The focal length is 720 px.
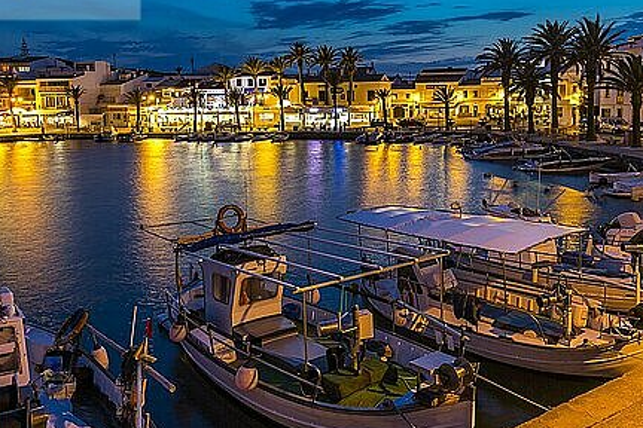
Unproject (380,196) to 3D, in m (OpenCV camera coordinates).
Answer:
(4.05, -1.17, 49.15)

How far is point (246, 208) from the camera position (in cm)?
4396

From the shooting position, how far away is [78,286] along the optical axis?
88.4 feet

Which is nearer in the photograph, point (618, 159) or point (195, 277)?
point (195, 277)

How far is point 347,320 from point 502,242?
3838 millimetres

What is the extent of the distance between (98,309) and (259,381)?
11.7 meters

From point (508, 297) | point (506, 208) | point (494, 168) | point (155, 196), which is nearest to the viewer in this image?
point (508, 297)

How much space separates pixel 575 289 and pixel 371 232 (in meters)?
16.7

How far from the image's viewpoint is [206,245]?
56.6 ft

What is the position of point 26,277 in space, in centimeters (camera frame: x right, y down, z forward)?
(-1137, 244, 2845)

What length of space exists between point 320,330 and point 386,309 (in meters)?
4.05

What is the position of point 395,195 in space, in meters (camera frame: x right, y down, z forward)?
(5.16, -1.30, 49.99)

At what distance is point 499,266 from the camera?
20.0 meters

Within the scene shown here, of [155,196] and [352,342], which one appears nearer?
[352,342]

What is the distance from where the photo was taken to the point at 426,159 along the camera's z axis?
3053 inches

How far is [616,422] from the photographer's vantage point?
8867mm

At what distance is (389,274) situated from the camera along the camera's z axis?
20.4 metres

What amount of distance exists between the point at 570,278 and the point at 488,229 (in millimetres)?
3713

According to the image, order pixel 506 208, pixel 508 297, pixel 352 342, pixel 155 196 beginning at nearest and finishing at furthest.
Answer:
1. pixel 352 342
2. pixel 508 297
3. pixel 506 208
4. pixel 155 196

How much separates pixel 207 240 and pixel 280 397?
17.7ft

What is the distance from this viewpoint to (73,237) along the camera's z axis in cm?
3676

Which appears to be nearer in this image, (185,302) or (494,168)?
(185,302)

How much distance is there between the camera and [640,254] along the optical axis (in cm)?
1768
